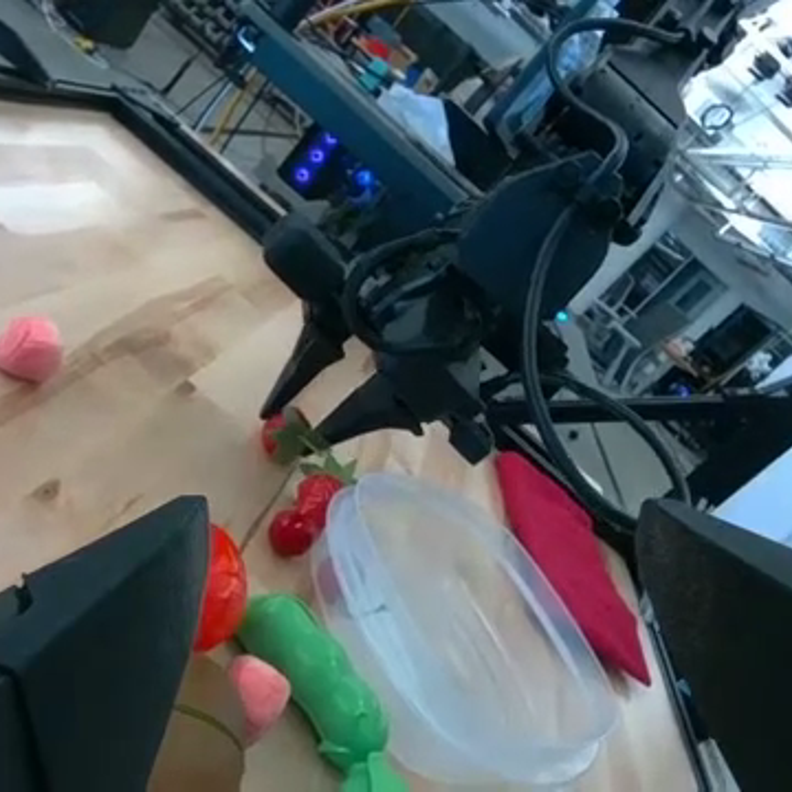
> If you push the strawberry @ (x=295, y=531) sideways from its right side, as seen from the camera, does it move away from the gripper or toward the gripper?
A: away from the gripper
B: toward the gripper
A
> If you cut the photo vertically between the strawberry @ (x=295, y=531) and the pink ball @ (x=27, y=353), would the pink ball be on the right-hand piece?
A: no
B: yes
A
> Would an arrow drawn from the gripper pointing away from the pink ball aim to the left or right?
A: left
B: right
B
